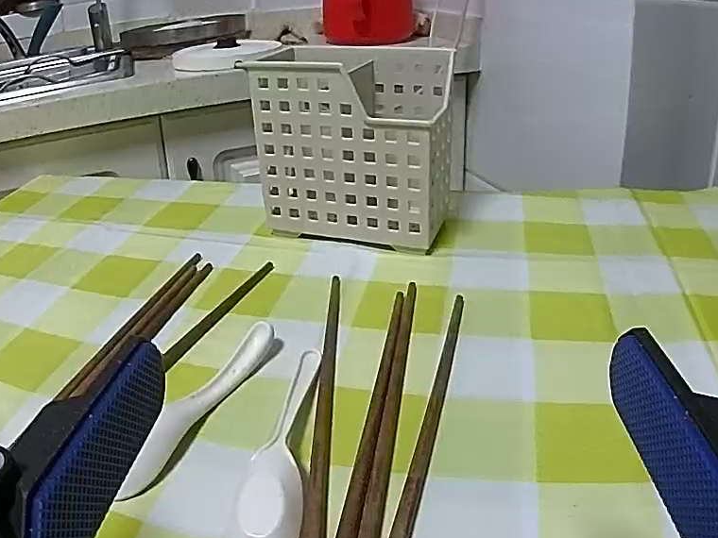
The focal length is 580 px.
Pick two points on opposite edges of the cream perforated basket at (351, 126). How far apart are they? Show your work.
Real size ≈ 16.2 cm
Edges: (342, 239), (347, 47)
Size in pixels = √((347 − 342)² + (239 − 47)²) = 192 px
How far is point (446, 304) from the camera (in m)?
0.385
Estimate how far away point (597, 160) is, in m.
0.653
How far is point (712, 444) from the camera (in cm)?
7.5
